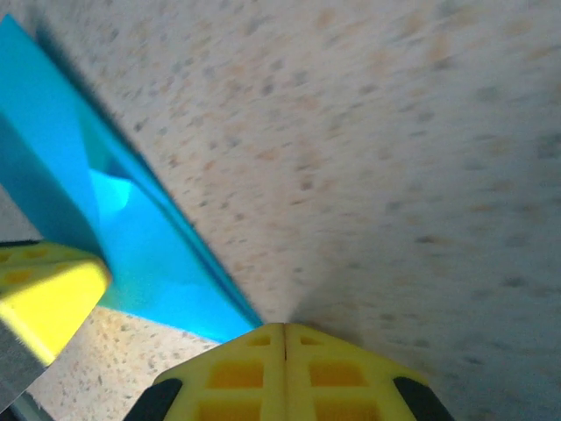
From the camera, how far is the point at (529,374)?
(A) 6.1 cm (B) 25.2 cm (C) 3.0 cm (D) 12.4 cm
A
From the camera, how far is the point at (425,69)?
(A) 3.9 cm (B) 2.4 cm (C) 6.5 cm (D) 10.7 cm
C
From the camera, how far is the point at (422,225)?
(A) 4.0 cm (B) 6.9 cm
B
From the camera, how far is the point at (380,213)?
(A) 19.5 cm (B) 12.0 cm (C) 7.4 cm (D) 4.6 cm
C
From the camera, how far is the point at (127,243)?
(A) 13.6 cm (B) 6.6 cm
A
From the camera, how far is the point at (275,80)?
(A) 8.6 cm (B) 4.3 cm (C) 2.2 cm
A
